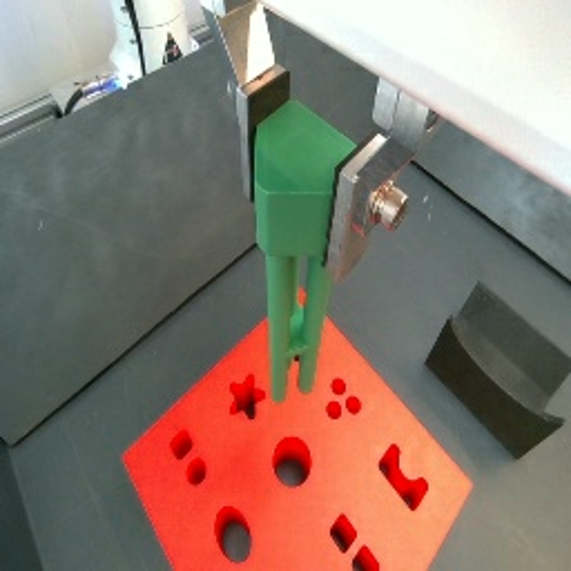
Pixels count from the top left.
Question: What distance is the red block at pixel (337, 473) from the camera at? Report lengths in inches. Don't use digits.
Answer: Twelve inches.

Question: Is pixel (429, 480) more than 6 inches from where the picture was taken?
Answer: Yes.

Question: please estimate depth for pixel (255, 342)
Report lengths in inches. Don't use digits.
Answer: Fifteen inches.

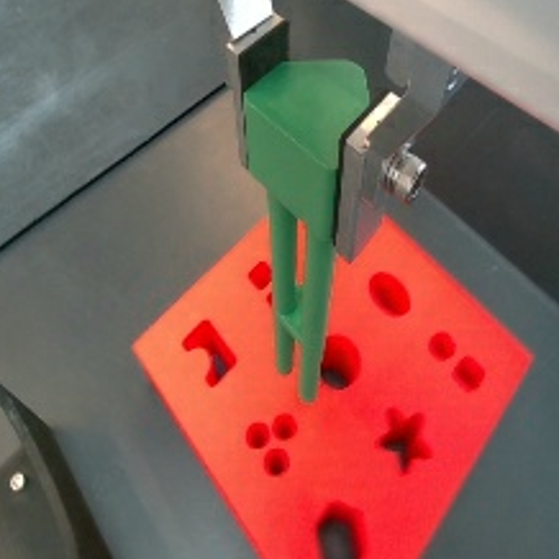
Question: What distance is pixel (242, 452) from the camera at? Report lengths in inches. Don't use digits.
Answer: Eleven inches.

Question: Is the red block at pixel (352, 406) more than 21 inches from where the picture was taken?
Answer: No.

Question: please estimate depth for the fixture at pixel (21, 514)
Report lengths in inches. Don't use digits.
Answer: Twelve inches.

